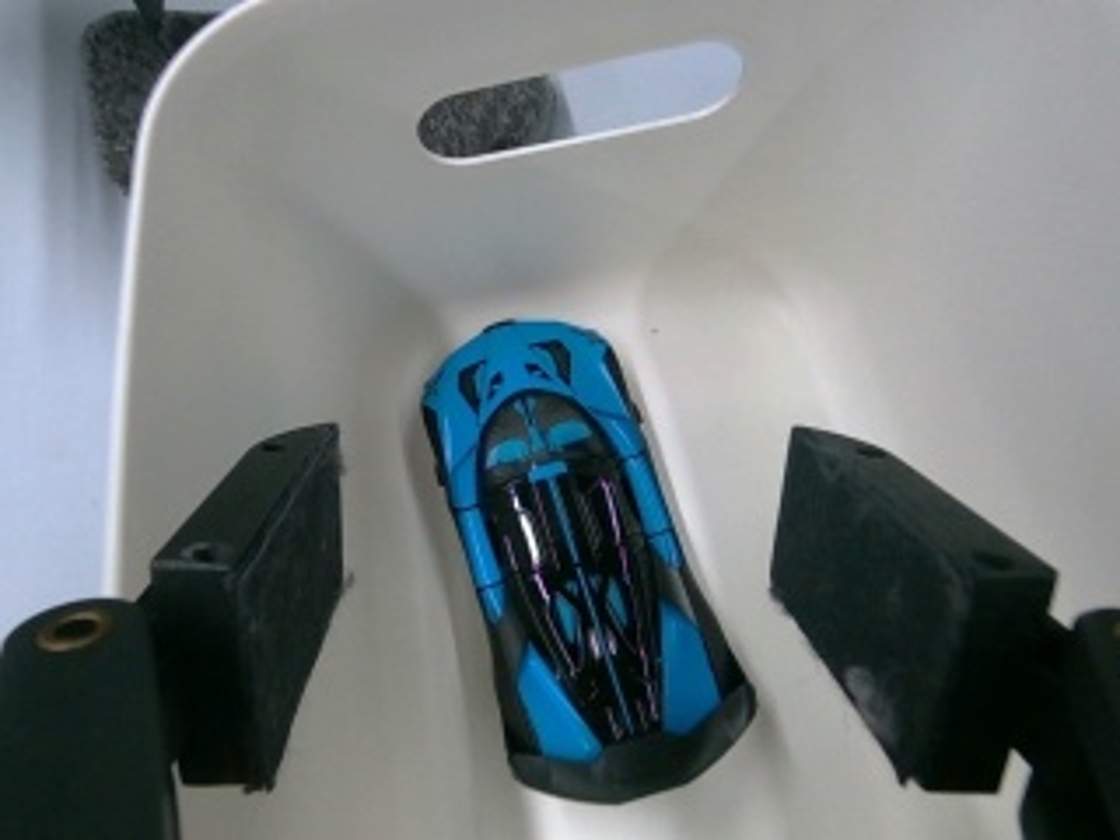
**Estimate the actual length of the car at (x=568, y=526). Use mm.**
146mm

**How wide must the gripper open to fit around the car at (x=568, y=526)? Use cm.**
6.1cm

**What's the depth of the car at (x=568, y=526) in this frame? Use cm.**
22.0cm

